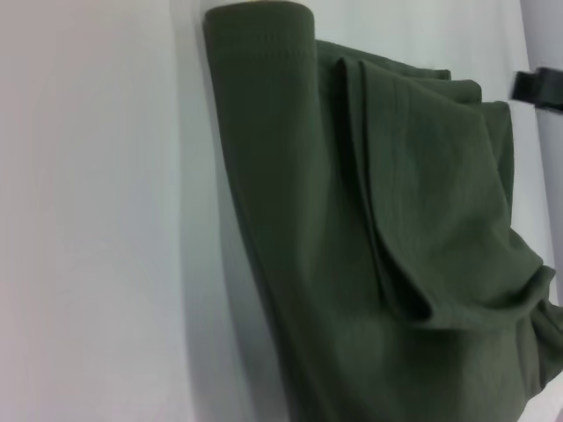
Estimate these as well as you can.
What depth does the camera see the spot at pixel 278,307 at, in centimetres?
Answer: About 21.1cm.
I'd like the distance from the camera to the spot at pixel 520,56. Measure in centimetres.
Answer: About 67.6cm.
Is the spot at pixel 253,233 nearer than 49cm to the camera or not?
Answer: Yes.
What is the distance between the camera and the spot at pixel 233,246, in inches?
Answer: About 7.8in.
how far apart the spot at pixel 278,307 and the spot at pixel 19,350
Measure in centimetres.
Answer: About 10.3cm.
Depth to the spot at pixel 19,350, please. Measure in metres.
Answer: About 0.129m.
